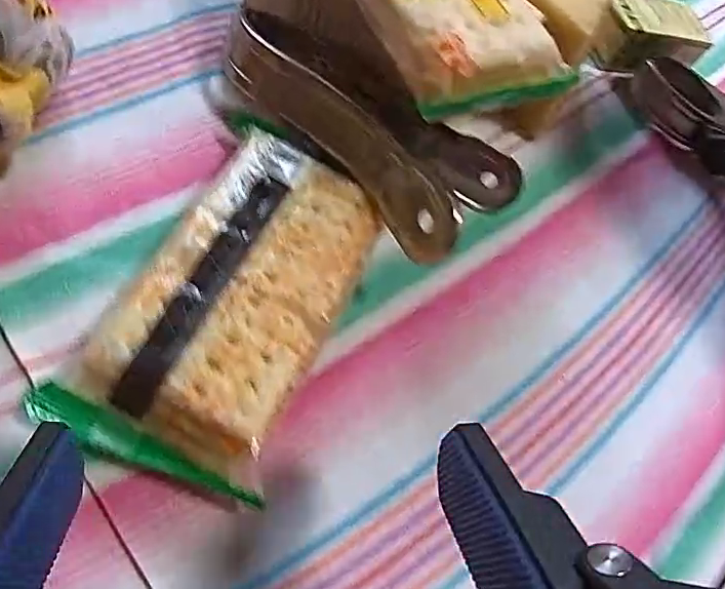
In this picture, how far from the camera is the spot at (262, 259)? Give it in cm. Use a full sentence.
The z-distance from the camera to the spot at (262, 259) is 15.9 cm.
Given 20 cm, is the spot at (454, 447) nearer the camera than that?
Yes.
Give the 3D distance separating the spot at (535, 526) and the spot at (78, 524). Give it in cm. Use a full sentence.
In the real scene, the spot at (535, 526) and the spot at (78, 524) are separated by 10.7 cm, point to point.
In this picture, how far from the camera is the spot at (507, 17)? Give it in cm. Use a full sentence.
From the lens, the spot at (507, 17) is about 16.3 cm away.
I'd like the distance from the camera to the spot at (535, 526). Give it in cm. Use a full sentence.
Relative to the camera, the spot at (535, 526) sits at a depth of 8.7 cm.
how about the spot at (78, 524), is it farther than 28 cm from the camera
No.
